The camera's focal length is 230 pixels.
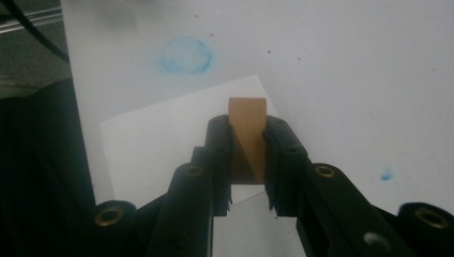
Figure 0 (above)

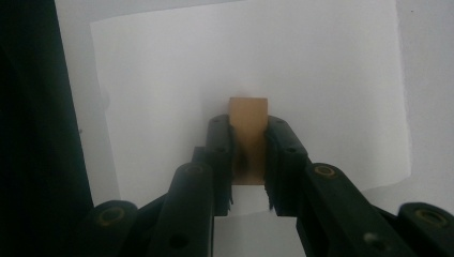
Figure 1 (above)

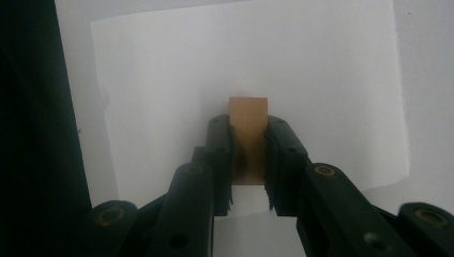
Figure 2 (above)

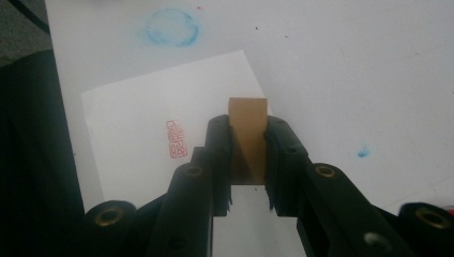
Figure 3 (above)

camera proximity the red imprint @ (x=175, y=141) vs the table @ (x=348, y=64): The red imprint
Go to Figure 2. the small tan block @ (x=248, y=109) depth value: 9.0 cm
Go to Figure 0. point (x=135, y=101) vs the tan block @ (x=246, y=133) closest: The tan block @ (x=246, y=133)
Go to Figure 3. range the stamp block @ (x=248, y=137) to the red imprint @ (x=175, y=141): 10.2 cm
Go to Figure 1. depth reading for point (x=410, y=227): 5.6 cm
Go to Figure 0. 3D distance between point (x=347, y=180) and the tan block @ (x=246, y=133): 4.4 cm
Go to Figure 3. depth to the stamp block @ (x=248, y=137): 9.9 cm
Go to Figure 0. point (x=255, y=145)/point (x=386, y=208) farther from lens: Point (x=386, y=208)
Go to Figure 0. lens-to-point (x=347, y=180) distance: 6.7 cm
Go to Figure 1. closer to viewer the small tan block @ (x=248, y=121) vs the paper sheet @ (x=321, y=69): The small tan block
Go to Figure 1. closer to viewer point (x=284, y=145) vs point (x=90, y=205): Point (x=284, y=145)
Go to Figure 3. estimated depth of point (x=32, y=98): 22.1 cm
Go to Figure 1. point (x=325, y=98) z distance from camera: 11.5 cm
